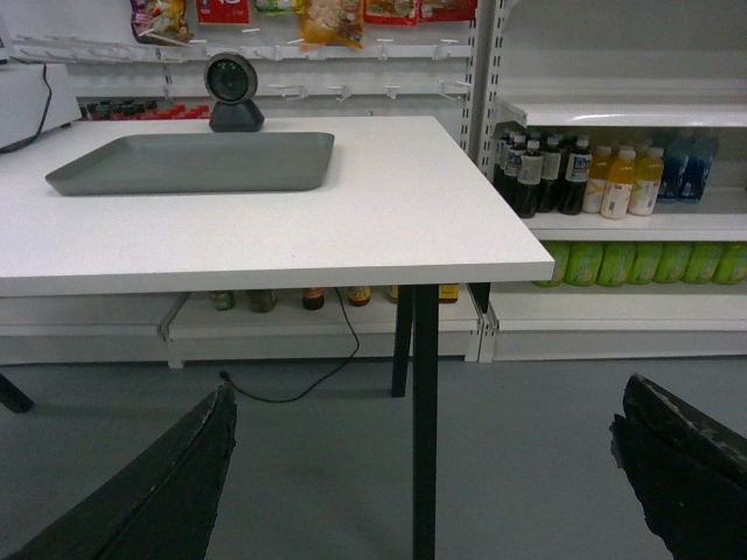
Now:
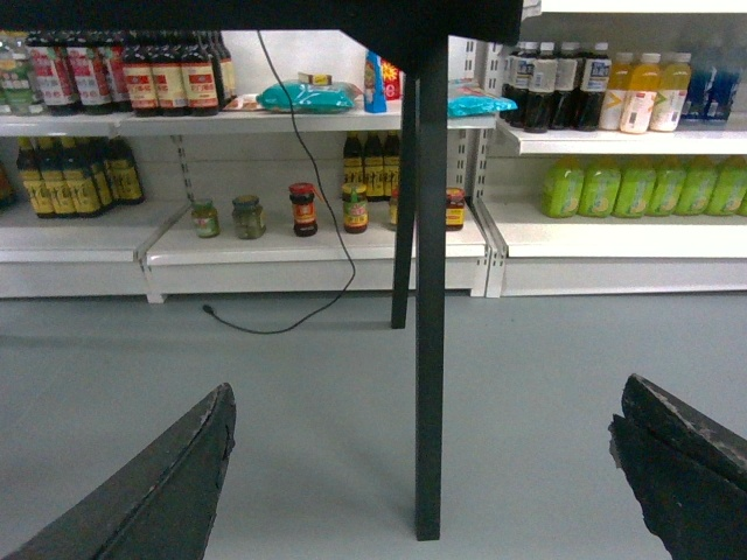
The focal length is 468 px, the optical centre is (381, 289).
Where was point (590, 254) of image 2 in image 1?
[573, 327]
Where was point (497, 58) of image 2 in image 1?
[490, 140]
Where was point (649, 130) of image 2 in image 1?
[628, 213]
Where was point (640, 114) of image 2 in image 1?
[618, 204]
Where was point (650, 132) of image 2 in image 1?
[629, 215]
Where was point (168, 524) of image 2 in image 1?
on the gripper
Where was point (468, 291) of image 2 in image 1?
[462, 356]
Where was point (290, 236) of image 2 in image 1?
[299, 309]
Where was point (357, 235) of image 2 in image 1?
[361, 307]
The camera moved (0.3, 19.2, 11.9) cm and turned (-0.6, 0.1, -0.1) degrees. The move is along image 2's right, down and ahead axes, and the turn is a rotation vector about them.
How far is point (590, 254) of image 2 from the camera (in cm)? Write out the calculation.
In image 1: (573, 327)
Lens distortion: small
Corrected for the turn = (573, 327) rotated by (0.6, -0.1, 0.1) degrees = (572, 322)
Shift in y = 322 − 254 = 68 px
Pixels from centre = 322 − 289 = 33 px
Depth = (focal length × move down − pixels from centre × move ahead) ÷ shift = (468 × 19.2 − 33 × 11.9) ÷ 68 = (8985.6 − 392.7) ÷ 68 = 8592.9 ÷ 68 = 126.4 cm
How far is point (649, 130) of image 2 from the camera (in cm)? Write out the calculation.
In image 1: (628, 213)
Lens distortion: small
Corrected for the turn = (628, 213) rotated by (0.6, -0.1, 0.1) degrees = (628, 208)
Shift in y = 208 − 130 = 78 px
Pixels from centre = 208 − 289 = -81 px
Depth = (focal length × move down − pixels from centre × move ahead) ÷ shift = (468 × 19.2 − (-81) × 11.9) ÷ 78 = (8985.6 − (-963.9)) ÷ 78 = 9949.5 ÷ 78 = 127.6 cm
